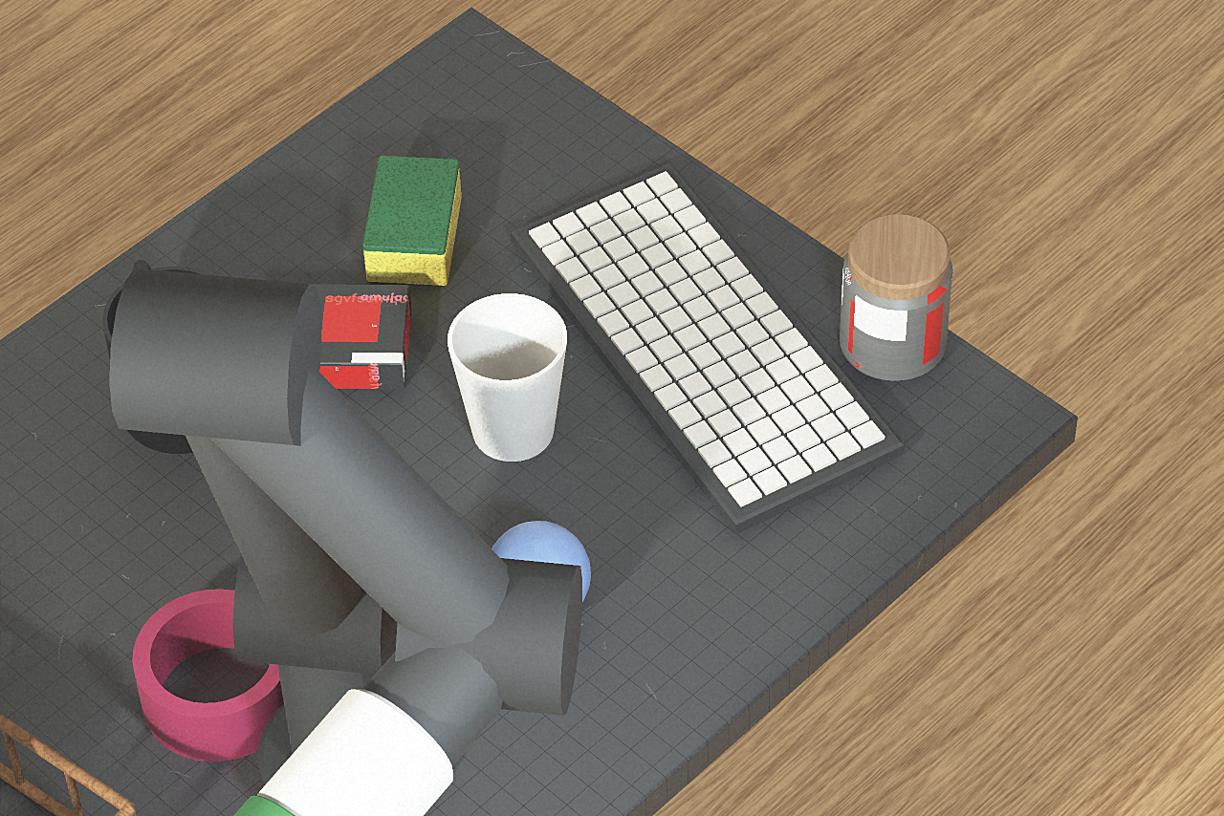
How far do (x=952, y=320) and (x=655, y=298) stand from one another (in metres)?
0.947

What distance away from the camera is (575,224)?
7.693 feet

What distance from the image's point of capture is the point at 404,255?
2.310m

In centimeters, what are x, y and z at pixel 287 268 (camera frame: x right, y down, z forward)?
(-22.6, -9.8, 234.6)

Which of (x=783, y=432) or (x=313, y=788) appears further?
(x=783, y=432)

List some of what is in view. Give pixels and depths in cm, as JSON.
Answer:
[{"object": "jar", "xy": [896, 297], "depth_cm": 220.3}, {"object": "sponge", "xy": [412, 221], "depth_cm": 232.0}]

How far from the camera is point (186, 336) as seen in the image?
1567 mm

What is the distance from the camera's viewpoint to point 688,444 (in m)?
2.220

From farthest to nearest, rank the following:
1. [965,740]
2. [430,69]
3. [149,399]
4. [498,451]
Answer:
[965,740] > [430,69] > [498,451] > [149,399]

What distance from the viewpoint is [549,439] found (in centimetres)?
223.5

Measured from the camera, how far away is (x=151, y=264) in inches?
92.55

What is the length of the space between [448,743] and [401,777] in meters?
0.034

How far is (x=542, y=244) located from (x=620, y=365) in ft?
0.398

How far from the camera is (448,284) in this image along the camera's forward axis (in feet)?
7.657

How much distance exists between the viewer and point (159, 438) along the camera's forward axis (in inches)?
87.82

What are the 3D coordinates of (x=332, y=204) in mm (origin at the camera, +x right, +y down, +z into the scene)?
(-198, -145, 2385)

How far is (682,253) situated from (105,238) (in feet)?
3.628

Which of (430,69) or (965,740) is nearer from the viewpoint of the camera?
(430,69)
